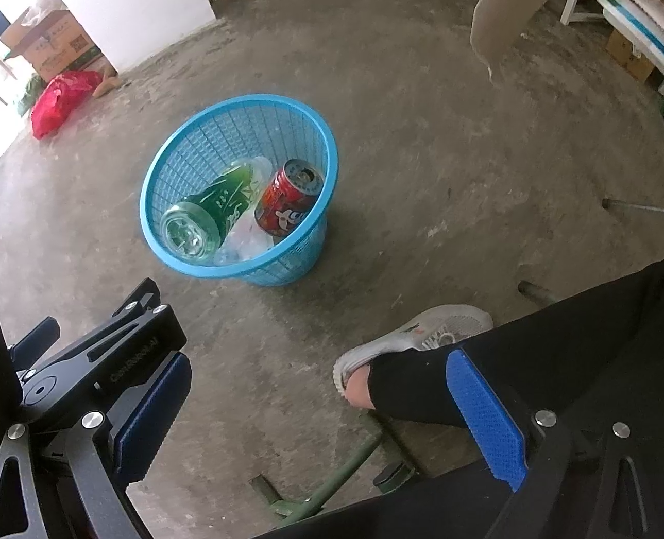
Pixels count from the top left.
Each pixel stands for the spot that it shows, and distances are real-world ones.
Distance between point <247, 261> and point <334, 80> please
~555 mm
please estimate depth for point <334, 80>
~639 mm
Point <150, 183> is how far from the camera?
~348 mm
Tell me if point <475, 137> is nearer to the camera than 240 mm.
No
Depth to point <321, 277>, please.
~511 mm
